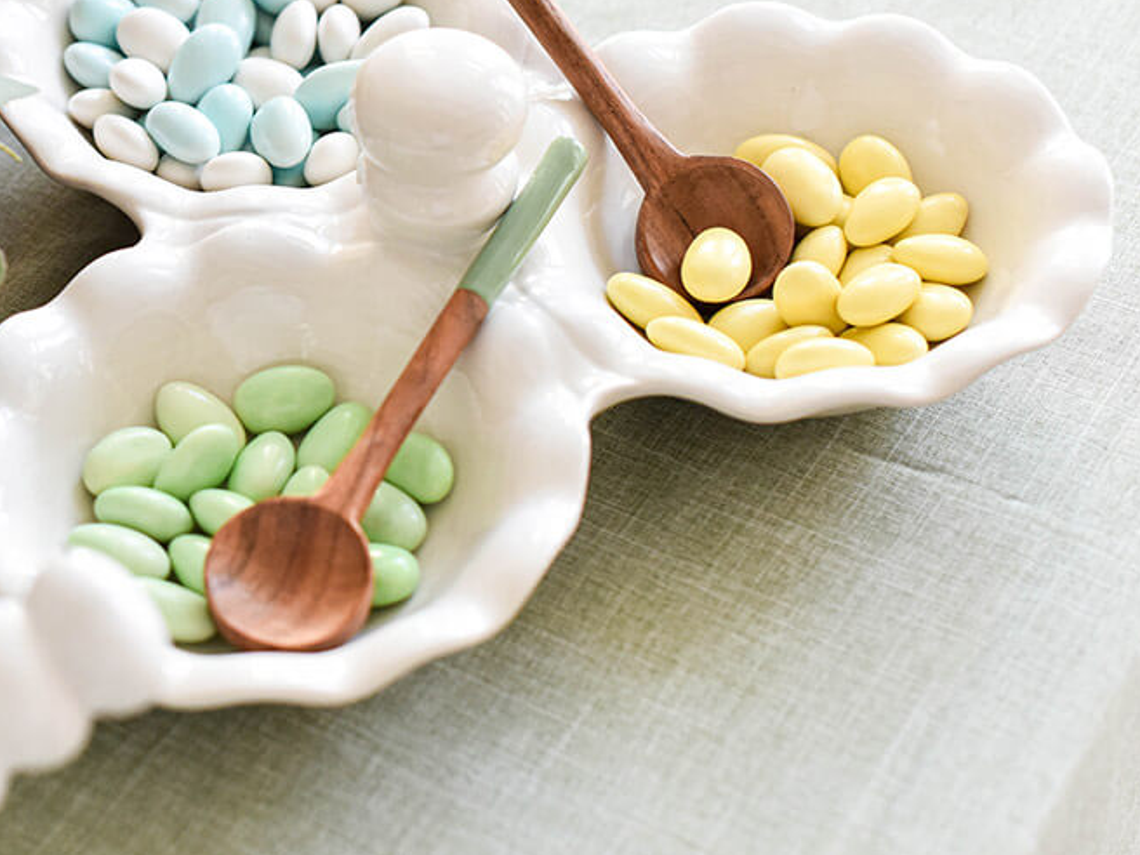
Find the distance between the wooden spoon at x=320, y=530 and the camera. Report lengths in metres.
It's 0.622 metres away.
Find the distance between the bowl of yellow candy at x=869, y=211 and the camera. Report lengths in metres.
It's 0.682 metres away.
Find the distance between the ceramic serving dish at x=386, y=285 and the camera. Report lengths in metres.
It's 0.676 metres away.
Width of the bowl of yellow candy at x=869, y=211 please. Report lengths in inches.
Maybe 5.3 inches.
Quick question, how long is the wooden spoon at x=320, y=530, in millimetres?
I'd put the wooden spoon at x=320, y=530 at 145 millimetres.
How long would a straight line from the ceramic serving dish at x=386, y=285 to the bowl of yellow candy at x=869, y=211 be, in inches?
My estimate is 5.1 inches.
